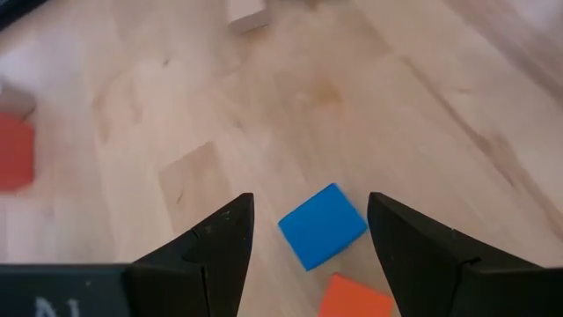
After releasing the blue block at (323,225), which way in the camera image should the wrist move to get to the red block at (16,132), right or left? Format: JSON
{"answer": "left"}
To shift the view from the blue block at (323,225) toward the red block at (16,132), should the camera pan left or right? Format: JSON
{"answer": "left"}
